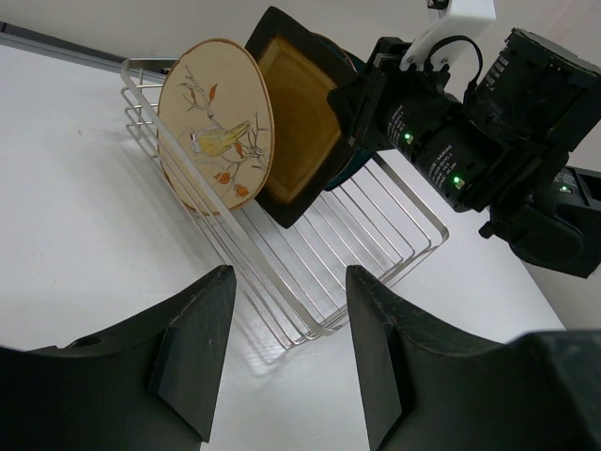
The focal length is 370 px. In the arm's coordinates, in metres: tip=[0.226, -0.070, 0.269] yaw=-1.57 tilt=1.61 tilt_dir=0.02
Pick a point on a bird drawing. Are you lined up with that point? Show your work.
Bird drawing: at (214, 127)
Where the gripper would land if it went straight down: (167, 424)
Offset right in the image ≈ -0.036 m (as if seen from straight overhead; perspective puts the point's pixel right of the landing spot)
Offset up in the image ≈ 0.274 m
Image right, in the arm's axes = (cos(yaw), sin(yaw)) = (cos(-1.57), sin(-1.57)) = (0.001, -1.000)
Image up, in the arm's axes = (-sin(yaw), cos(yaw)) = (1.000, 0.001)
Move = offset right × image right + offset up × image up = -0.036 × (0.001, -1.000) + 0.274 × (1.000, 0.001) = (0.274, 0.036) m
New position = tip + move = (0.226, -0.070) + (0.274, 0.036) = (0.500, -0.034) m
Length of the move = √(0.274² + 0.036²) = 0.276 m
Lined up (within 0.02 m)? 0.276 ≥ 0.02, so no
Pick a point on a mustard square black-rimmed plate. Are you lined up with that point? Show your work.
Mustard square black-rimmed plate: at (296, 116)
Where the gripper would land if it went straight down: (167, 424)
Offset right in the image ≈ 0.049 m
Offset up in the image ≈ 0.303 m
Image right, in the arm's axes = (cos(yaw), sin(yaw)) = (cos(-1.57), sin(-1.57)) = (0.001, -1.000)
Image up, in the arm's axes = (-sin(yaw), cos(yaw)) = (1.000, 0.001)
Move = offset right × image right + offset up × image up = 0.049 × (0.001, -1.000) + 0.303 × (1.000, 0.001) = (0.303, -0.049) m
New position = tip + move = (0.226, -0.070) + (0.303, -0.049) = (0.529, -0.119) m
Length of the move = √(0.303² + (-0.049)²) = 0.307 m
Lined up (within 0.02 m)? 0.307 ≥ 0.02, so no
